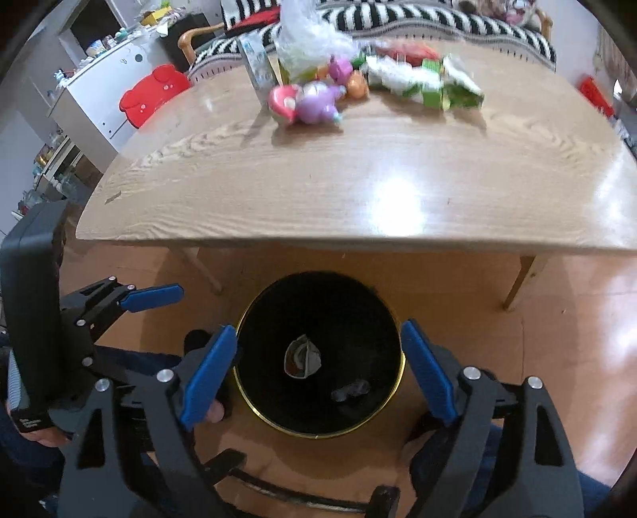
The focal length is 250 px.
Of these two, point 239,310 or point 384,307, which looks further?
point 239,310

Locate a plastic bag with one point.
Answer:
[307, 44]

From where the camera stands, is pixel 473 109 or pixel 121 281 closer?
pixel 473 109

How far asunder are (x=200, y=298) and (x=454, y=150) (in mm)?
758

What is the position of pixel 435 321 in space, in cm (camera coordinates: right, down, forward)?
(26.9, 14.1, 51.2)

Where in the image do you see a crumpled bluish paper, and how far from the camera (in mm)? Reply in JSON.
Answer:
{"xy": [351, 391], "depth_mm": 431}

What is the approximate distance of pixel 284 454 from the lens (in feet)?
1.48

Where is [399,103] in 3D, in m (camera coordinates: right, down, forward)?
(0.088, -0.173, 0.216)

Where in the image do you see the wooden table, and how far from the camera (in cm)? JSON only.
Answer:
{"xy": [358, 179], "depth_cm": 17.7}

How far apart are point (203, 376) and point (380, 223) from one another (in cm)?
13.4

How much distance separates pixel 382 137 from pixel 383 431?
0.55 metres

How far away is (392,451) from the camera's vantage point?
40.7 cm

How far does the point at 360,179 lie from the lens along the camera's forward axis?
0.579 ft

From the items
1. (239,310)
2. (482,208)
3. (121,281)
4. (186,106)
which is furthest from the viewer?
(121,281)

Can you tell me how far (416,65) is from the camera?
0.23m

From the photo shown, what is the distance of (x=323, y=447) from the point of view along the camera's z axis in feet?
1.46

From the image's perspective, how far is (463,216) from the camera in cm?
14.3

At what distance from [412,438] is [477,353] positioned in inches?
9.51

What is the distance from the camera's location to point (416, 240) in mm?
147

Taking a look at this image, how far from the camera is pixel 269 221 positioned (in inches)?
7.10
